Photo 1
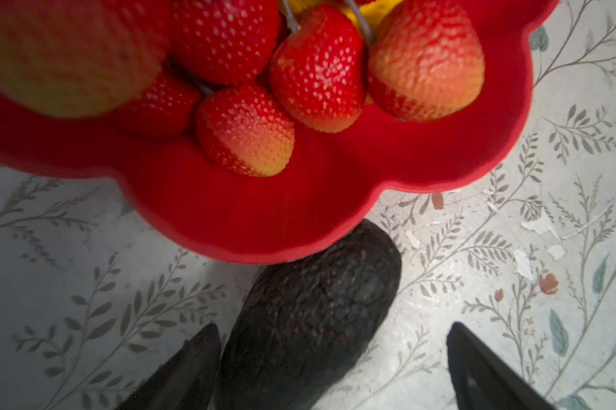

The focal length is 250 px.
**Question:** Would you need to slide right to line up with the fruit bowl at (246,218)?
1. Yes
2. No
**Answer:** 2. No

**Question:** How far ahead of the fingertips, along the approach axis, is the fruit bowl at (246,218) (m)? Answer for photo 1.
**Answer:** 0.016 meters

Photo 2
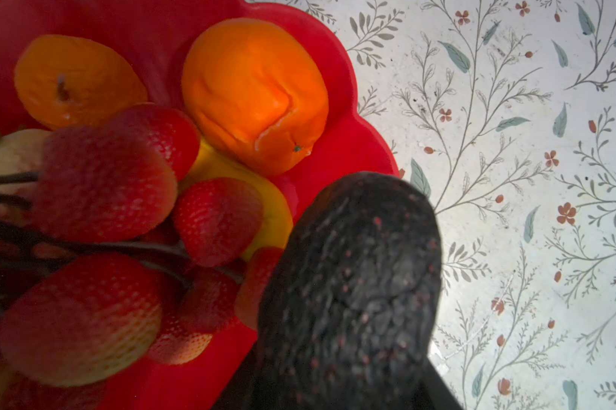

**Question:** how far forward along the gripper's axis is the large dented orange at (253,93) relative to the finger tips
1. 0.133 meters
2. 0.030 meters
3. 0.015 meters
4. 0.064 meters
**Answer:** 4. 0.064 meters

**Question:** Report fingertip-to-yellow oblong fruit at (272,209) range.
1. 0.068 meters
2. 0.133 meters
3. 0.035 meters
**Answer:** 1. 0.068 meters

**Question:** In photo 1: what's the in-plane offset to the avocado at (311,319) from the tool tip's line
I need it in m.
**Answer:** 0.006 meters to the left / 0.015 meters up

